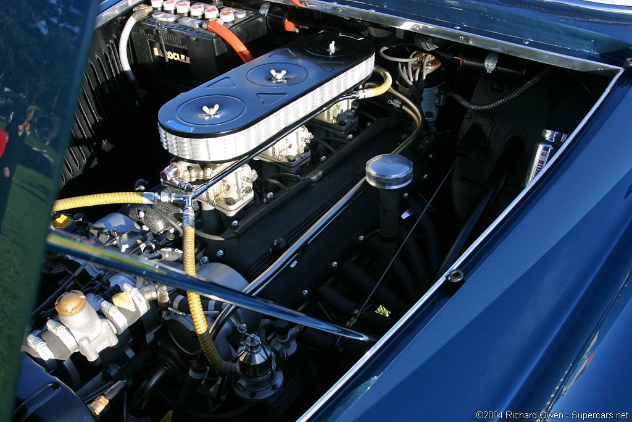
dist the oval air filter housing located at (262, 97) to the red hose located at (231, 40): 0.3 m.
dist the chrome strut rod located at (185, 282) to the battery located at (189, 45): 0.7 m.
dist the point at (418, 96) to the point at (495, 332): 0.7 m.
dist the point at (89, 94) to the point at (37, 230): 0.8 m.
